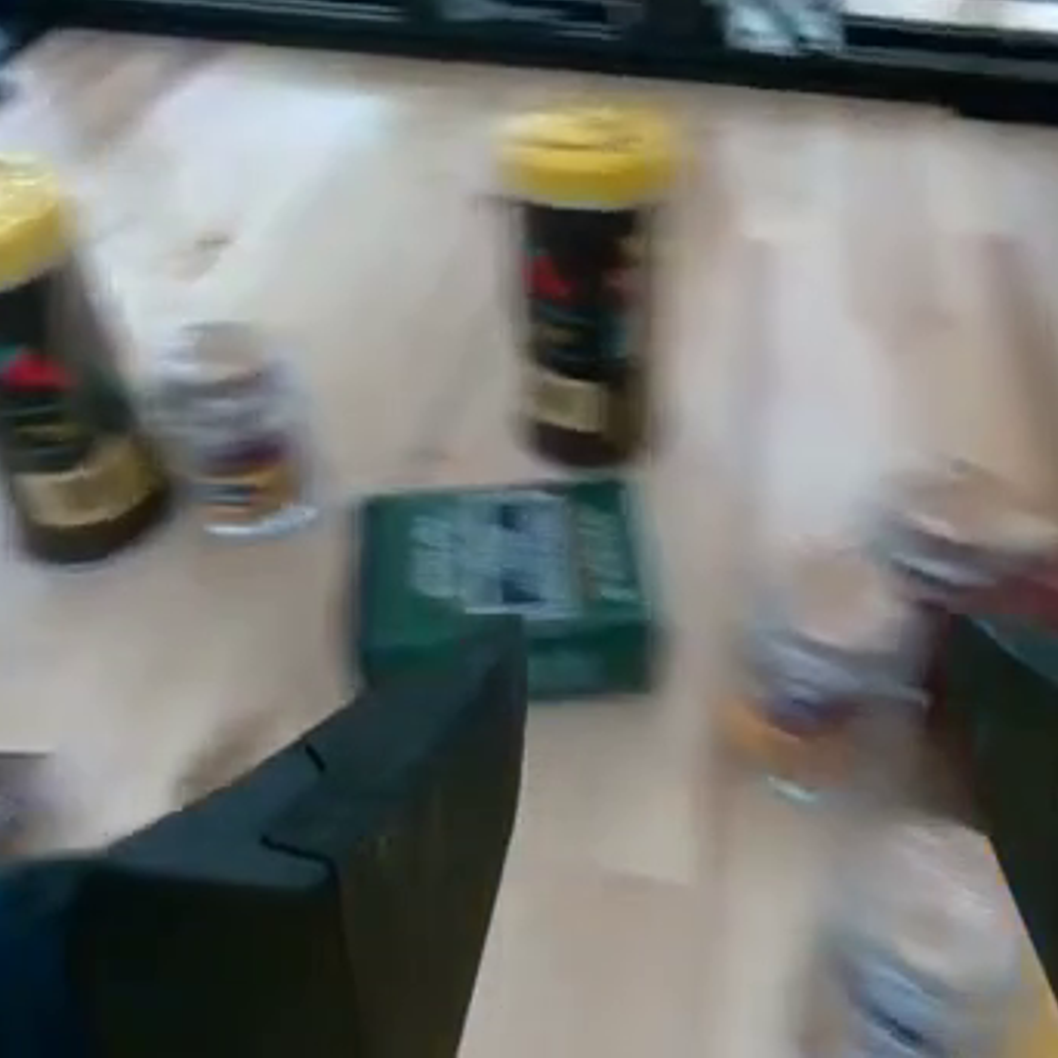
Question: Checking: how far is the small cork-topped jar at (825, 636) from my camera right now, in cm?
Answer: 22.0 cm

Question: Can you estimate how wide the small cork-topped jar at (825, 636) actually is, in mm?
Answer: 32 mm

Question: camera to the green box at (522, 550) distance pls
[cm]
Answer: 26.7 cm

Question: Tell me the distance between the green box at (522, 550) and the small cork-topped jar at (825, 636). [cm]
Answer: 8.8 cm

